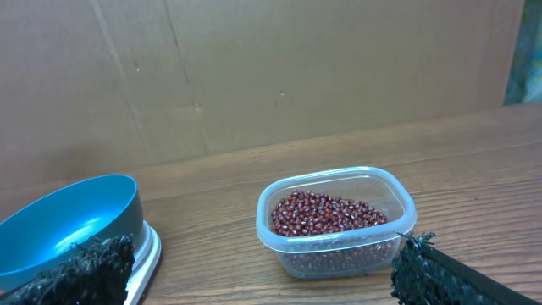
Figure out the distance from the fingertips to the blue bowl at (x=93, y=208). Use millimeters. 392 millimeters
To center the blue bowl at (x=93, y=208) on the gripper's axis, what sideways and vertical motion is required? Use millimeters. left 254 millimeters / down 167 millimeters
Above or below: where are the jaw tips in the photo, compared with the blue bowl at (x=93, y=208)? below
